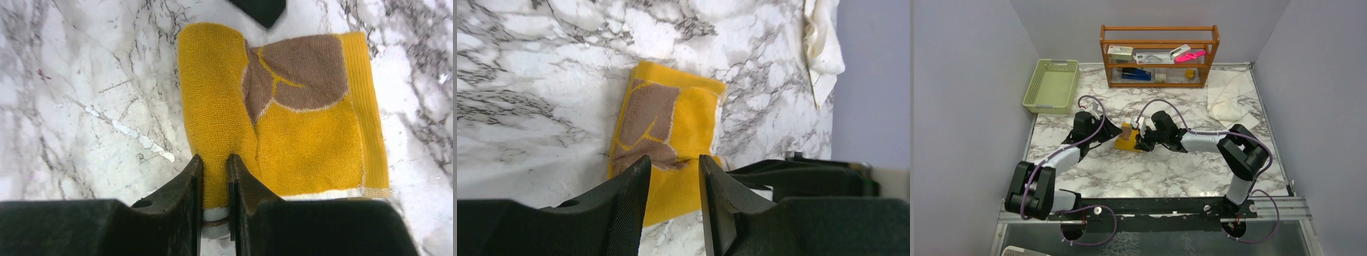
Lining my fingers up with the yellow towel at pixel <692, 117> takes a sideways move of 1.5 centimetres right.
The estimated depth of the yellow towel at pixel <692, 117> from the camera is 23.8 centimetres.
